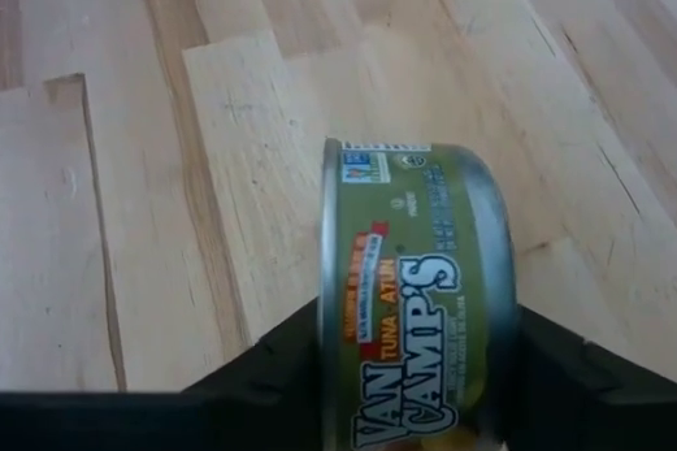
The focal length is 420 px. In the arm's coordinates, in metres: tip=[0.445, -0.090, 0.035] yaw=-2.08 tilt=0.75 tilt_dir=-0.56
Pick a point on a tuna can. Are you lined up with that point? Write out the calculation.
Tuna can: pixel (416, 332)
Where the gripper would land if it went straight down: (411, 303)
Error right in the picture ≈ -0.003 m
Error up in the picture ≈ -0.012 m
Picture right, in the arm's axes = (cos(yaw), sin(yaw)) = (cos(-2.08), sin(-2.08)) = (-0.487, -0.873)
Picture up, in the arm's axes = (-sin(yaw), cos(yaw)) = (0.873, -0.487)
Move = error right × picture right + error up × picture up = -0.003 × (-0.487, -0.873) + (-0.012) × (0.873, -0.487) = (-0.009, 0.008) m
New position = tip + move = (0.445, -0.090) + (-0.009, 0.008) = (0.436, -0.082) m
Length of the move = √((-0.009)² + 0.008²) = 0.012 m
Lined up (within 0.02 m)? 0.012 < 0.02, so yes
